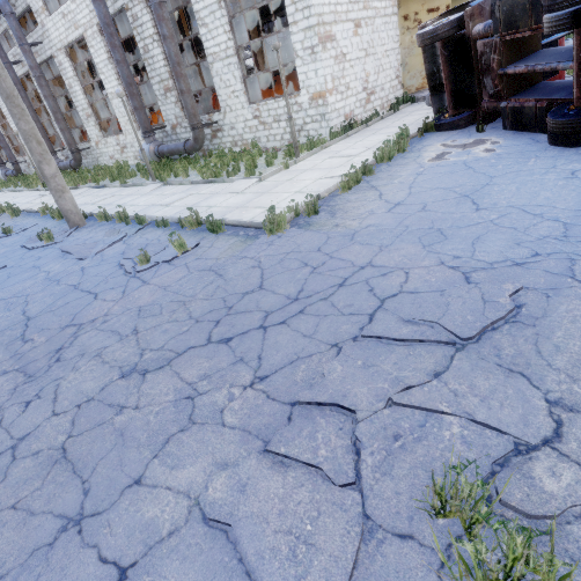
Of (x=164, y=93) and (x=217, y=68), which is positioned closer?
(x=217, y=68)

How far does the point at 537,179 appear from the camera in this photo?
636 centimetres

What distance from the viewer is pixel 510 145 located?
8.43m

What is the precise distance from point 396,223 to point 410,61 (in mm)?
15465

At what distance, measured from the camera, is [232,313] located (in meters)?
4.74

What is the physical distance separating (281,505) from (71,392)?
9.38 feet

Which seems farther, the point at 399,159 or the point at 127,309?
the point at 399,159

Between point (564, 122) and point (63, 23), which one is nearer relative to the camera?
point (564, 122)

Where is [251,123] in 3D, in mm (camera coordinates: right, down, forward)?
(-1712, -7231, 16048)

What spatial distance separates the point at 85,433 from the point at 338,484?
245cm

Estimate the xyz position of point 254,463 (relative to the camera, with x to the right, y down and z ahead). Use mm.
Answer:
(-275, 1285, 2727)

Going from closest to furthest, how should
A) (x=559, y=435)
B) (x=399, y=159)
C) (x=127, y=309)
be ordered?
(x=559, y=435), (x=127, y=309), (x=399, y=159)

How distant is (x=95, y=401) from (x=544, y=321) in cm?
442

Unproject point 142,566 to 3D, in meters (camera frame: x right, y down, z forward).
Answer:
(-0.93, 1.74, 2.29)

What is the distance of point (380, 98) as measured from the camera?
16416mm

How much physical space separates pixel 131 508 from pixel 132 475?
29 cm

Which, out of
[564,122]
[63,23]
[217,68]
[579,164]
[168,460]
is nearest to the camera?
[168,460]

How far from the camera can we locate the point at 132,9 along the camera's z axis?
1678cm

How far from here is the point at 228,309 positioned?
4.83 metres

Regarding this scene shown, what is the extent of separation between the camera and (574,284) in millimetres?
3809

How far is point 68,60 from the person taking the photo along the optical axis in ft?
71.6

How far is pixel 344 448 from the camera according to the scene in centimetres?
269

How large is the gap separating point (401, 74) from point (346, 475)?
19425 mm
